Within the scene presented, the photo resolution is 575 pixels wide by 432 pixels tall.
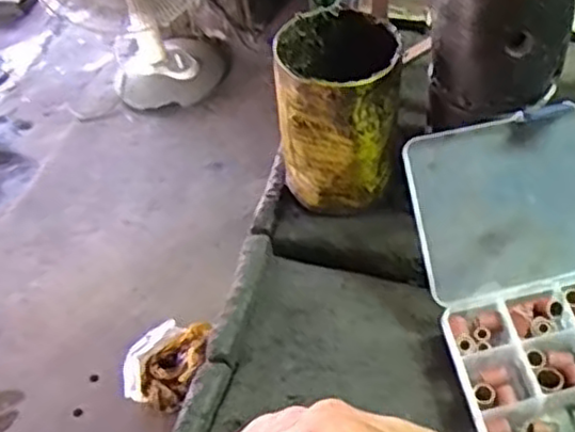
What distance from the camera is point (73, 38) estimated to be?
99.78 inches

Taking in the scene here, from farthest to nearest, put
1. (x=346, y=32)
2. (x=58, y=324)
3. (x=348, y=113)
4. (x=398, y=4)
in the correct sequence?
(x=58, y=324)
(x=398, y=4)
(x=346, y=32)
(x=348, y=113)

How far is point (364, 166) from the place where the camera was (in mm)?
448

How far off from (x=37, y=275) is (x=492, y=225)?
1.330 metres

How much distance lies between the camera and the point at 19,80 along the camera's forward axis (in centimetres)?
252.0

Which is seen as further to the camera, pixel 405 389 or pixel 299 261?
pixel 299 261

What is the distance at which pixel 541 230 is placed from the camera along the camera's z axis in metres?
0.418

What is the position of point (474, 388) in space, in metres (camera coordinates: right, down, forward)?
(0.099, 0.091, 0.381)

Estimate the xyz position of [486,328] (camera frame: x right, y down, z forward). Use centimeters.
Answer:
(11.2, 6.3, 40.3)

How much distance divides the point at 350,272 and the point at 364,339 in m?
0.054

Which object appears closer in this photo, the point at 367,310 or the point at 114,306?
the point at 367,310

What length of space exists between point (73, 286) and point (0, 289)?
0.143 m

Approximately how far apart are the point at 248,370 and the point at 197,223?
116.0cm

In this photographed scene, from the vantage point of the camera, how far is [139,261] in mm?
1568

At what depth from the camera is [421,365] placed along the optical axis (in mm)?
414

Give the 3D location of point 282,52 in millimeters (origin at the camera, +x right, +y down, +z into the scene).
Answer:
(-3, -100, 446)

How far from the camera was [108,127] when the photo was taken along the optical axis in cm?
190.8

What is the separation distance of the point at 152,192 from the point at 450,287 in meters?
1.506

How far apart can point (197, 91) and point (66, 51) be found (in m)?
0.747

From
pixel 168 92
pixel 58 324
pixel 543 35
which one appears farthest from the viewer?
pixel 168 92

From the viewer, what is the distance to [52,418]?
1379mm

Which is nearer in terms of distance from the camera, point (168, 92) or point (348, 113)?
point (348, 113)

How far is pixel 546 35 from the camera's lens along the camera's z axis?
0.371 metres
